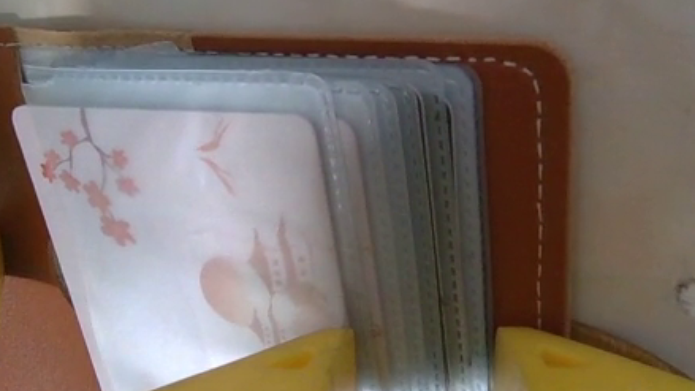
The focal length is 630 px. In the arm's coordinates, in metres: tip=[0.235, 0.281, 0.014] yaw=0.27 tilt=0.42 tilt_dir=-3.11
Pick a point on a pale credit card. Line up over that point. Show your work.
Pale credit card: at (189, 209)
Where the gripper would land: (430, 356)
Error right in the picture ≈ -0.039 m
Error up in the picture ≈ 0.019 m
Picture right, in the arm's axes = (cos(yaw), sin(yaw)) = (cos(0.27), sin(0.27)) = (0.964, 0.267)
Picture up, in the arm's axes = (-sin(yaw), cos(yaw)) = (-0.267, 0.964)
Move = error right × picture right + error up × picture up = -0.039 × (0.964, 0.267) + 0.019 × (-0.267, 0.964) = (-0.043, 0.008) m
Target = tip + move = (0.235, 0.281) + (-0.043, 0.008) = (0.192, 0.289) m
Distance to move = √((-0.043)² + 0.008²) = 0.044 m
Lined up to begin with (within 0.02 m)? 0.044 ≥ 0.02, so no
